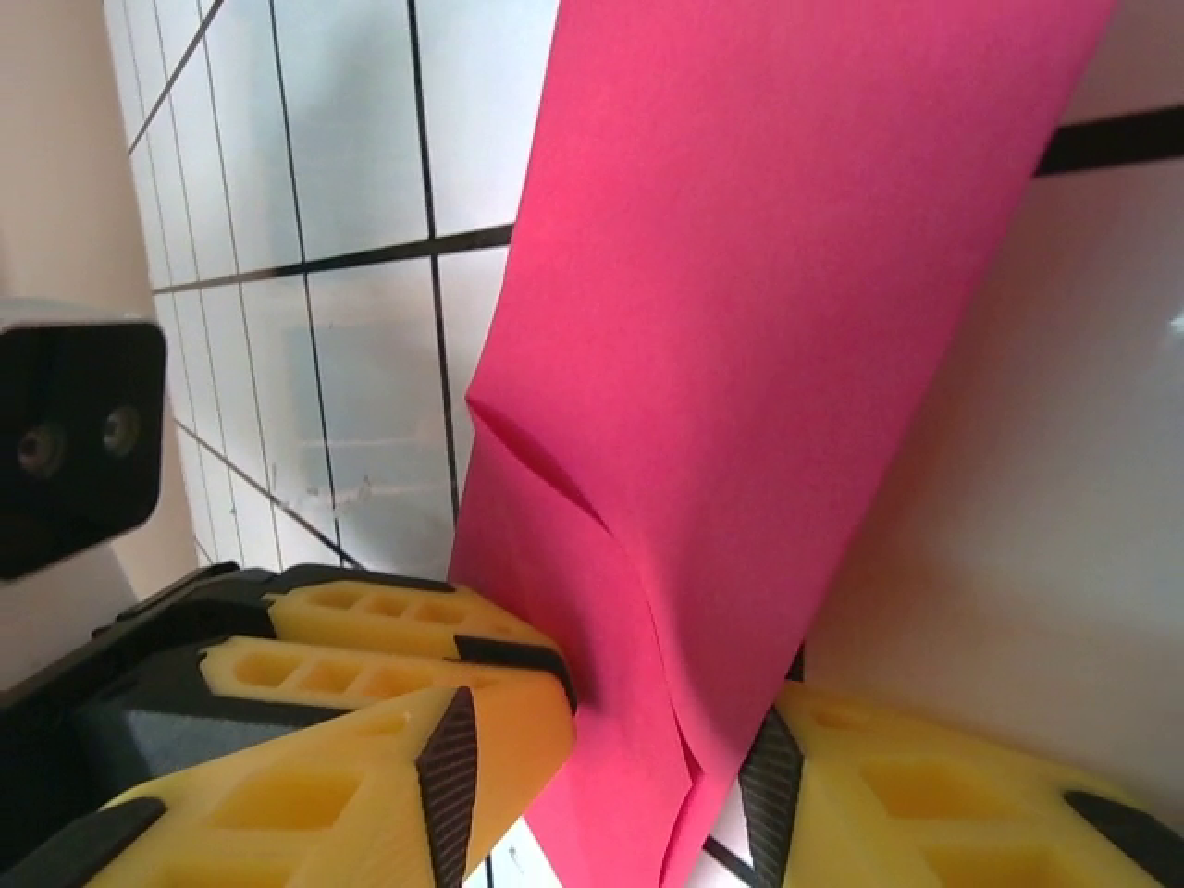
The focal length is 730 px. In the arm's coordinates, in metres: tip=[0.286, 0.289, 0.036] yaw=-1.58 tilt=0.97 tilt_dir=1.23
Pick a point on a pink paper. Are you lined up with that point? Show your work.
Pink paper: pixel (774, 185)
Spot straight below the gripper: (693, 685)
Gap right in the image ≈ 0.010 m
Gap up in the image ≈ 0.065 m
Image right, in the arm's axes = (cos(yaw), sin(yaw)) = (cos(-1.58), sin(-1.58)) = (-0.009, -1.000)
Image up, in the arm's axes = (-sin(yaw), cos(yaw)) = (1.000, -0.009)
Move = gap right * image right + gap up * image up = 0.010 * (-0.009, -1.000) + 0.065 * (1.000, -0.009) = (0.065, -0.011) m
Target = tip + move = (0.286, 0.289) + (0.065, -0.011) = (0.351, 0.278) m
Distance to move = sqrt(0.065^2 + (-0.011)^2) = 0.066 m
Lined up (within 0.02 m)? 0.066 >= 0.02, so no
